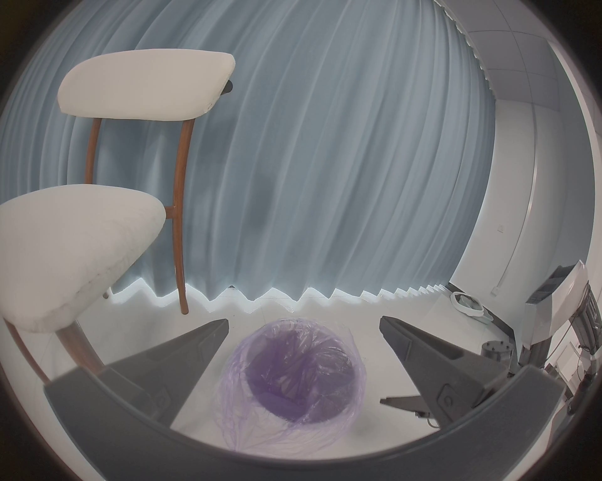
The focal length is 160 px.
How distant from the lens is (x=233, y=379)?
0.194 m

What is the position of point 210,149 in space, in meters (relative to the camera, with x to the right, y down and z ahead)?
(-0.281, -0.290, 0.430)

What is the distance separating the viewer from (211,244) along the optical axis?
49.4 centimetres

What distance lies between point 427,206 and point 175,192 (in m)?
1.222

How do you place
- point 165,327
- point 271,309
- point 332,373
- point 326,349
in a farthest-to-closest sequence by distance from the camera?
point 271,309, point 165,327, point 326,349, point 332,373

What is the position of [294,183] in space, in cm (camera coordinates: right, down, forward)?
(-2.1, -20.8, 56.8)

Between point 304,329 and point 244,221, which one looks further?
point 244,221

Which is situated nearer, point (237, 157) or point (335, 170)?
point (237, 157)

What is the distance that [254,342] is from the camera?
0.263m

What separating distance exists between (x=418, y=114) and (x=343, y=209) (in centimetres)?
64.6

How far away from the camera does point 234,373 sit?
0.201 m

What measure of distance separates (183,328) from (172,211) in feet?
1.307

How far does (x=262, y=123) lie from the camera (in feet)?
1.480

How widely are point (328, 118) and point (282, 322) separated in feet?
2.168

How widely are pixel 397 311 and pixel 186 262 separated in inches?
47.55

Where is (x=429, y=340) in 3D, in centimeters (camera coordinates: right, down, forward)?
(5.6, 4.3, 5.2)

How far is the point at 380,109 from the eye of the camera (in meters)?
0.548

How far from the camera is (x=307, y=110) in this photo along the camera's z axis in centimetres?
45.7

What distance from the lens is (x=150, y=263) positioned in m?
0.435

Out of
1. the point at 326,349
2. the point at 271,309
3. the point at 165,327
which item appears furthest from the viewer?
the point at 271,309

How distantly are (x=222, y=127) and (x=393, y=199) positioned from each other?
0.788 metres

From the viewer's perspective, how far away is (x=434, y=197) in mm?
833
